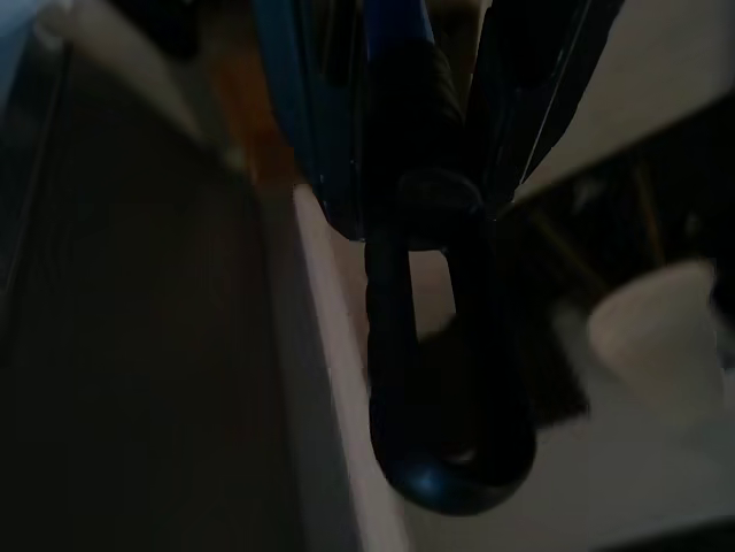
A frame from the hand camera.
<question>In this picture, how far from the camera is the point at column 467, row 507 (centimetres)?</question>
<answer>6.6 centimetres.</answer>
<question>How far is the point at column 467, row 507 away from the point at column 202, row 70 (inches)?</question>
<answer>36.7 inches.</answer>
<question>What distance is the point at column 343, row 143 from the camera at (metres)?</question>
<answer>0.074 metres.</answer>
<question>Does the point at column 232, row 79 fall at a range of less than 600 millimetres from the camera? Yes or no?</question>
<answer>No.</answer>
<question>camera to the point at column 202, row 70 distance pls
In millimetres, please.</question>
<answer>847 millimetres.</answer>
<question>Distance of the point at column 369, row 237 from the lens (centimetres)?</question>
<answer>7.6 centimetres.</answer>
